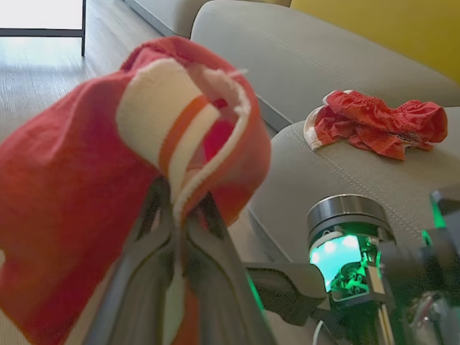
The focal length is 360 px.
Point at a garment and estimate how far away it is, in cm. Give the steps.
Position in the image: (382, 128)
Opposite edges: (373, 150), (379, 99)
Size in the image = √((379 - 373)² + (150 - 99)²) = 51 px
Real size ≈ 9.7 cm
Distance = focal length · real size / size in the image = 360 · 9.7 / 51 = 68.5 cm
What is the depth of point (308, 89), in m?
1.191
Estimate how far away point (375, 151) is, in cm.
64.2
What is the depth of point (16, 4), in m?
2.281
